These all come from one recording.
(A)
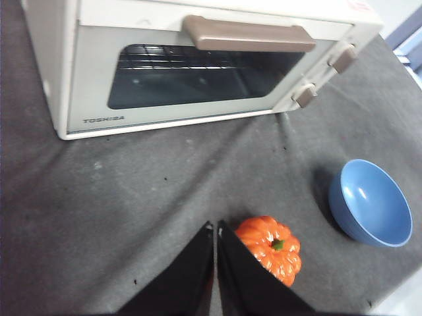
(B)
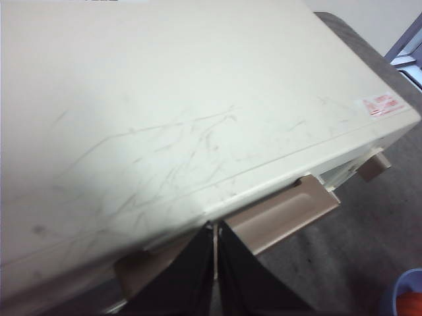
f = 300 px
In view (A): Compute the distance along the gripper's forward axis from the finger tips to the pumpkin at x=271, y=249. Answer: ~16.6 cm
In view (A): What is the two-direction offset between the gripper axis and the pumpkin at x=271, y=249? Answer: 6.3 cm right; 14.3 cm down
